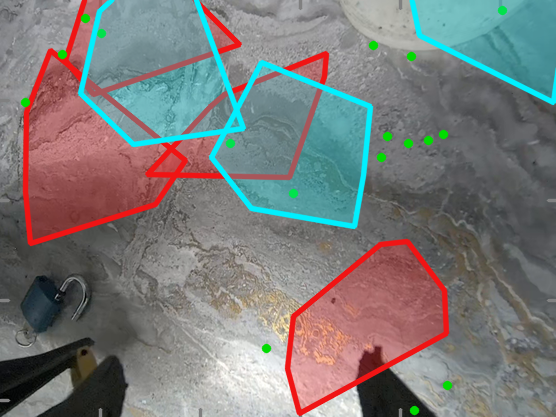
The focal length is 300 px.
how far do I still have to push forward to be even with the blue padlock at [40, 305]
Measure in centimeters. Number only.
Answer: 15.2
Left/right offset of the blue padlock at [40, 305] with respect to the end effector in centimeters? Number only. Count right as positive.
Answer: -18.5
